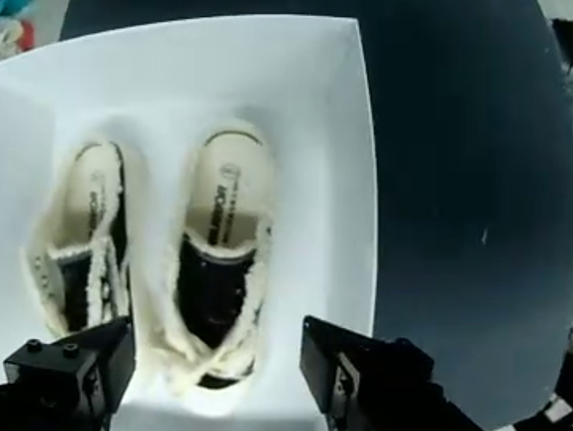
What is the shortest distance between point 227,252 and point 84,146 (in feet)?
0.57

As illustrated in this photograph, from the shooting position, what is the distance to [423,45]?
319mm

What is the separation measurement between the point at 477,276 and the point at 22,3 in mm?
1812

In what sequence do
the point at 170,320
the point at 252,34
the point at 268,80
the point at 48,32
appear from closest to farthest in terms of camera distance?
the point at 252,34 < the point at 170,320 < the point at 268,80 < the point at 48,32

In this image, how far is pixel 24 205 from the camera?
24.6 cm

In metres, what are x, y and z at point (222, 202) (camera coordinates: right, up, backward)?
(-0.054, 0.011, -0.278)

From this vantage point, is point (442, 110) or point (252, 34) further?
point (442, 110)

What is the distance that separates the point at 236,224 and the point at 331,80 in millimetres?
144

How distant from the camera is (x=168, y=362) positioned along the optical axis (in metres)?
0.23

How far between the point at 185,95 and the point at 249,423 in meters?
0.34

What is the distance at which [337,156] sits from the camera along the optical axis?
271mm

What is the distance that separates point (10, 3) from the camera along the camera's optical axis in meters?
0.88

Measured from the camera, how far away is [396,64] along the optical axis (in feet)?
1.04

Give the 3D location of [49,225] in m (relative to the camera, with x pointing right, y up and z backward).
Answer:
(-0.195, -0.010, -0.228)

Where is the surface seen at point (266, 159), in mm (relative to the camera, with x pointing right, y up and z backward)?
(-16, 46, -274)

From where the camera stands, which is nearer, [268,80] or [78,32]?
[268,80]

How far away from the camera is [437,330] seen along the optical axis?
31.8 cm

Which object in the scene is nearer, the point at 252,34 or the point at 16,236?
the point at 252,34

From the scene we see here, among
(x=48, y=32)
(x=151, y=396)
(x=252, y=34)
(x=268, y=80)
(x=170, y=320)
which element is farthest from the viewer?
(x=48, y=32)

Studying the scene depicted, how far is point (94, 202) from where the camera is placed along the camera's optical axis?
26.3 cm

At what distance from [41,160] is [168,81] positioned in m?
0.16

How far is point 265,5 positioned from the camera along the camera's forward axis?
1.021 feet

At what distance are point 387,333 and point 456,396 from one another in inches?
5.70
